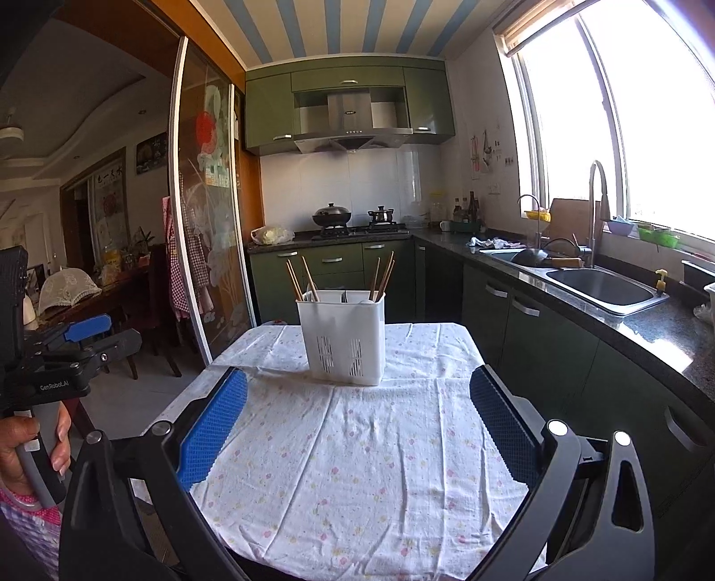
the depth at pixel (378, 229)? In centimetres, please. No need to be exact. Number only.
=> 220
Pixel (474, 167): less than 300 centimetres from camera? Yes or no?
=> yes
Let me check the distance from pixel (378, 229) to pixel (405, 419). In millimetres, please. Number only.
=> 1962
